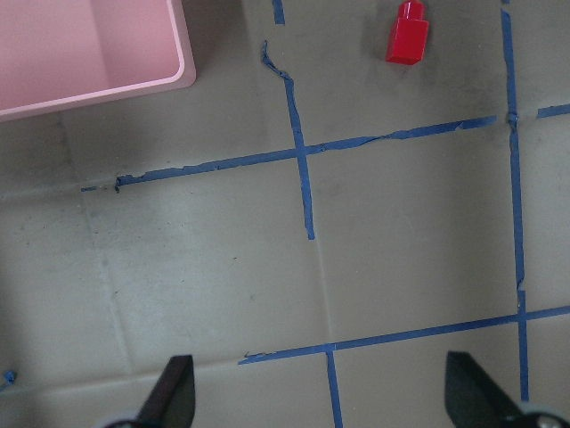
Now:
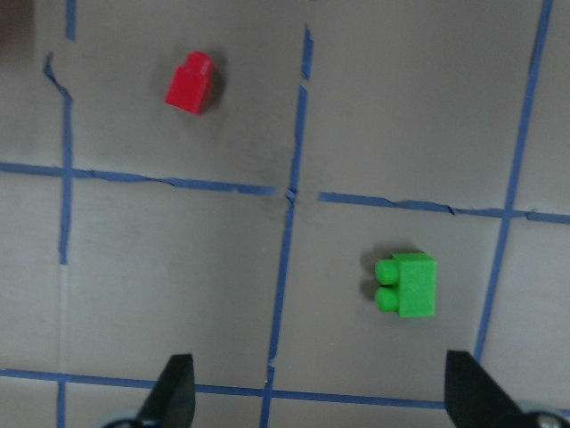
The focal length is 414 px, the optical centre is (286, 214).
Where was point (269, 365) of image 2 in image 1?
[519, 289]
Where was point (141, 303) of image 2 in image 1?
[388, 259]
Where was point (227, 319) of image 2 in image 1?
[472, 254]
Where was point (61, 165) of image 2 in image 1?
[294, 146]
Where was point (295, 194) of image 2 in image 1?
[517, 117]
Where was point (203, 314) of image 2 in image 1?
[448, 254]
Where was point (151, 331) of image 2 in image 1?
[402, 283]
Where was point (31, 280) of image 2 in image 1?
[284, 262]
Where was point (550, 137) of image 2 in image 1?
out of view
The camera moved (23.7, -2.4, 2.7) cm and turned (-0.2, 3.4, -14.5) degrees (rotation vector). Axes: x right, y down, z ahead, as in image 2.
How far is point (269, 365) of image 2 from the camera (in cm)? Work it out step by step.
Match in image 1: (519, 289)
Lens distortion: small
Corrected for the turn = (519, 289) rotated by (0.2, -3.4, 14.5) degrees = (463, 337)
Parallax in x = 463 - 269 = 194 px
Pixels from centre = 463 - 286 = 177 px
Depth = (focal length * move right - pixels from centre * move ahead) / parallax = (414 * 23.7 - 177 * 2.7) / 194 = (9811.8 - 477.9) / 194 = 9333.9 / 194 = 48.1 cm
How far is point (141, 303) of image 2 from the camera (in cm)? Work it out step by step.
Match in image 1: (388, 259)
Lens distortion: small
Corrected for the turn = (388, 259) rotated by (0.2, -3.4, 14.5) degrees = (348, 278)
Parallax in x = 348 - 141 = 207 px
Pixels from centre = 348 - 286 = 62 px
Depth = (focal length * move right - pixels from centre * move ahead) / parallax = (414 * 23.7 - 62 * 2.7) / 207 = (9811.8 - 167.4) / 207 = 9644.4 / 207 = 46.6 cm
